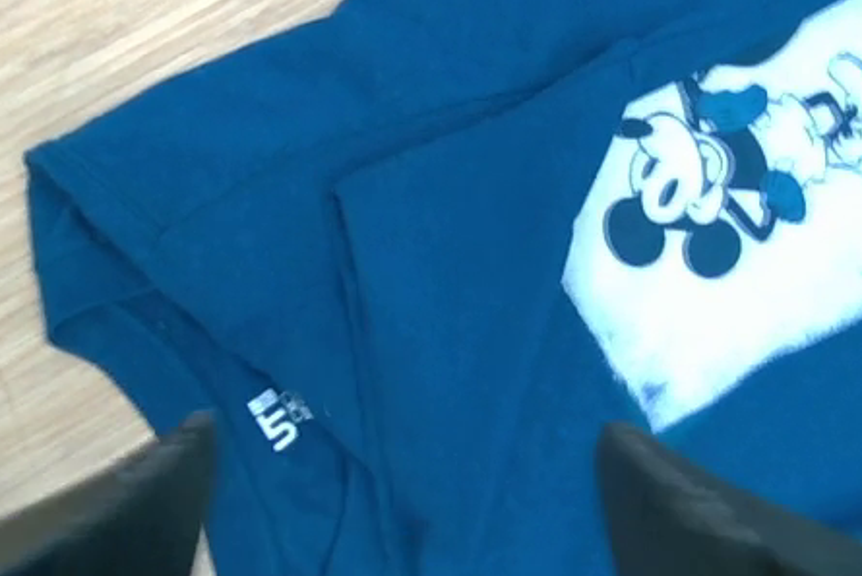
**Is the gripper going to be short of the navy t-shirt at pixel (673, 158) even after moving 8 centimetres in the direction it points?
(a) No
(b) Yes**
(b) Yes

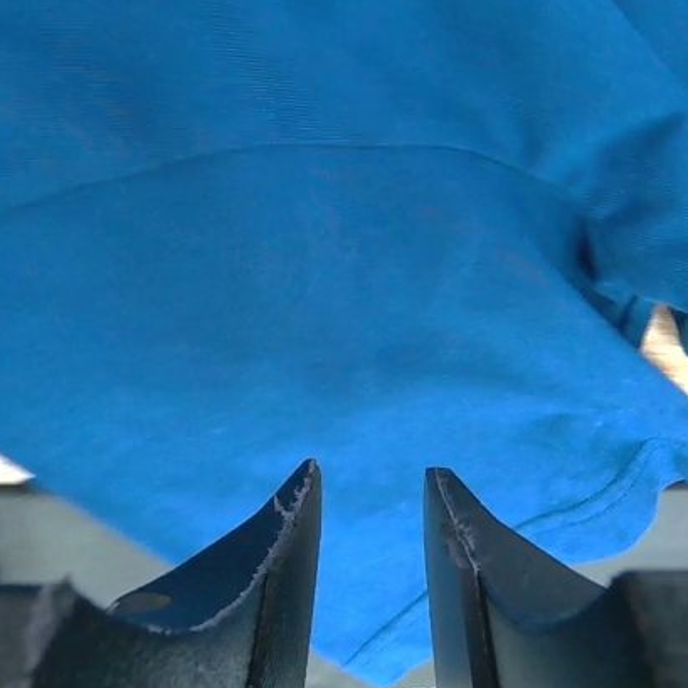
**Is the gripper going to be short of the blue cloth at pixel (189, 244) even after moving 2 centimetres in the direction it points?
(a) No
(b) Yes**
(b) Yes

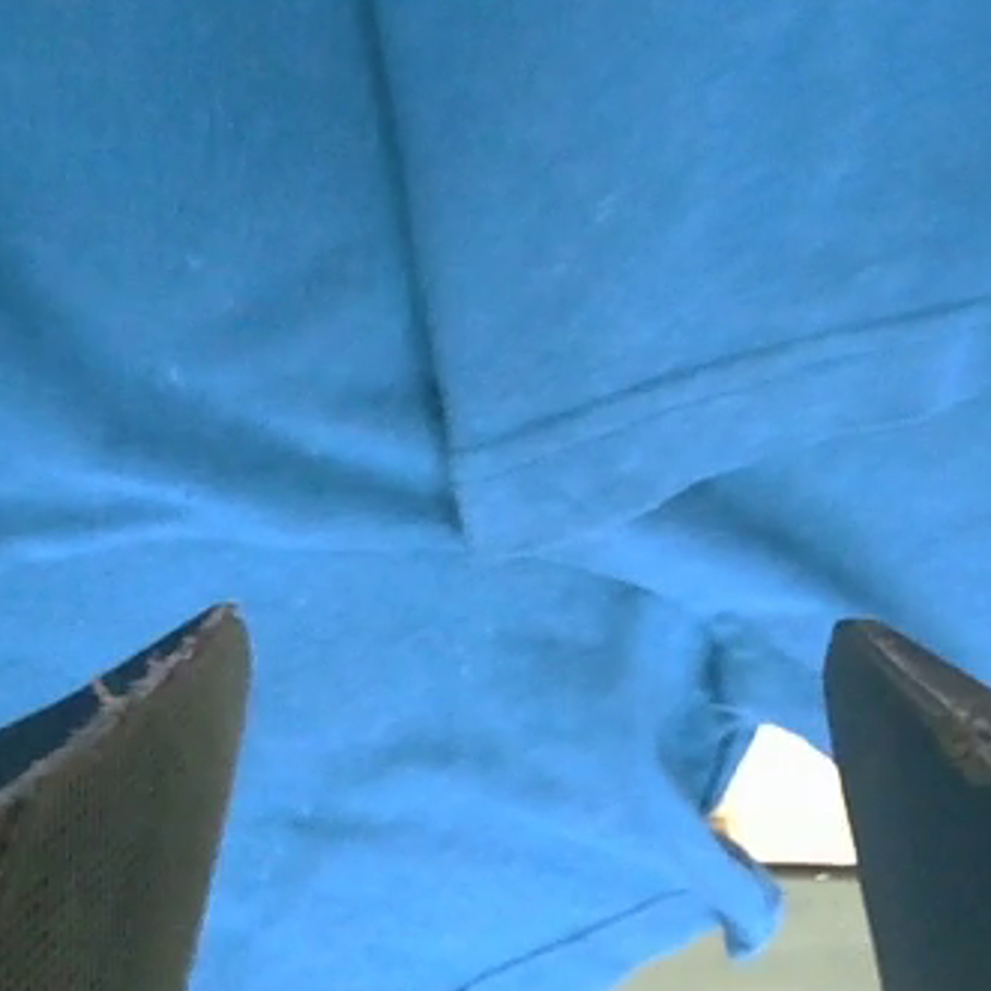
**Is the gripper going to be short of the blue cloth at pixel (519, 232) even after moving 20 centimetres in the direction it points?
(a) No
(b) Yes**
(a) No

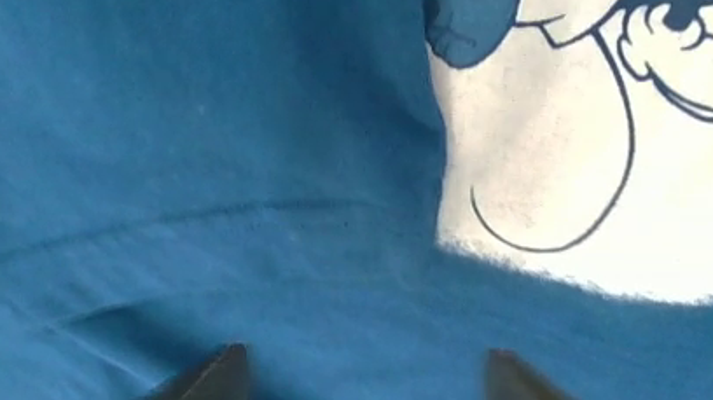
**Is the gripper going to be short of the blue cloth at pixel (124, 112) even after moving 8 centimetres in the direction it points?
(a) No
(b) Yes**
(a) No

